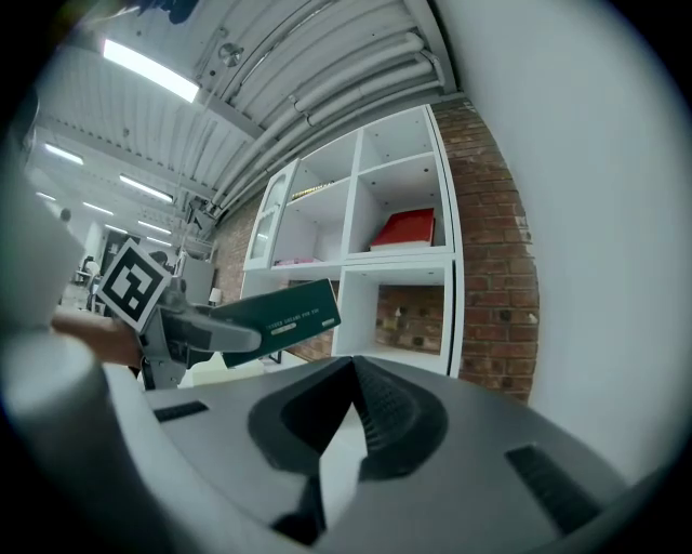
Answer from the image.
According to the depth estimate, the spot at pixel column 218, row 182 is 2.27 meters from the camera.
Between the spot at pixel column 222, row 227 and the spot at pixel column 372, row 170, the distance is 3.79 meters.
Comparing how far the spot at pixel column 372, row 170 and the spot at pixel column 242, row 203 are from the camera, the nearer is the spot at pixel column 372, row 170.
